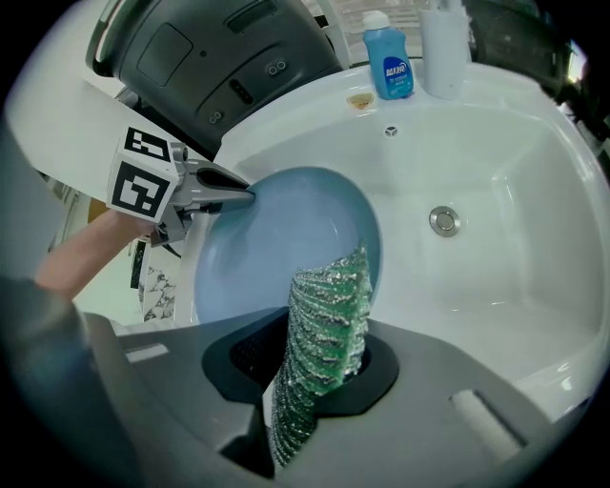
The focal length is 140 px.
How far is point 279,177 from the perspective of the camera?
0.205 metres

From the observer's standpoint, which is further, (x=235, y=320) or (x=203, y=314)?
(x=203, y=314)

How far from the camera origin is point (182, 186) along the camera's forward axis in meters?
0.133

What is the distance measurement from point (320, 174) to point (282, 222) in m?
0.081

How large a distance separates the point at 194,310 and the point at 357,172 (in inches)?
14.00

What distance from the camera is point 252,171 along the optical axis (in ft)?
0.867

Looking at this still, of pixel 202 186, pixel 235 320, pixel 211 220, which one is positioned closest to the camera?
pixel 235 320

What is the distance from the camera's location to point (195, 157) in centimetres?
38.0

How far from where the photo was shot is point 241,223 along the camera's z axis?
224 millimetres

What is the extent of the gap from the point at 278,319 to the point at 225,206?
16.7 cm

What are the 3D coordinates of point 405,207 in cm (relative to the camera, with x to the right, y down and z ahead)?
(17.9, -5.7, 22.7)

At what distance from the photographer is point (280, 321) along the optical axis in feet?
0.280

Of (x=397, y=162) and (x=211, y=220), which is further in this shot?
(x=211, y=220)

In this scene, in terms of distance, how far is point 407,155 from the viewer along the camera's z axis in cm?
17.5

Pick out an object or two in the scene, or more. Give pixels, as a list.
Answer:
- green scrubber (329, 306)

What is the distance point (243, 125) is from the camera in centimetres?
25.4

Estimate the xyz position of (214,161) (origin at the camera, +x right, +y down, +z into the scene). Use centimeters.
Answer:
(-20.6, -17.6, 27.2)

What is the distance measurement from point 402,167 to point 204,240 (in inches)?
13.88
